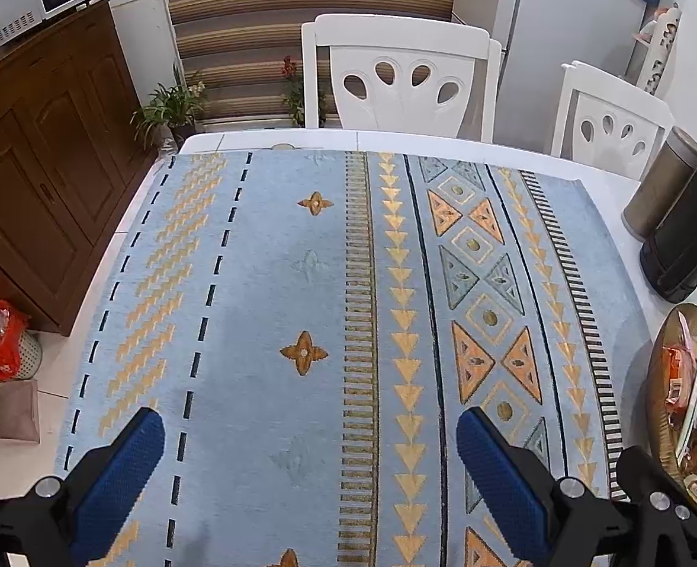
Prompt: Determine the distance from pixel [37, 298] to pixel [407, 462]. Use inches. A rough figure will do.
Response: 52 inches

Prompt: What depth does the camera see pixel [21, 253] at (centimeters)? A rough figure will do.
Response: 84 centimeters

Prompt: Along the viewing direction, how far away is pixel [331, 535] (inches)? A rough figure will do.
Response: 9 inches

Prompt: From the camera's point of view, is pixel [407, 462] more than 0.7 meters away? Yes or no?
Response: no

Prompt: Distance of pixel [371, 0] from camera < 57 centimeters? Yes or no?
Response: no

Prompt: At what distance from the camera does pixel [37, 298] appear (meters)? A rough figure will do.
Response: 0.93 meters

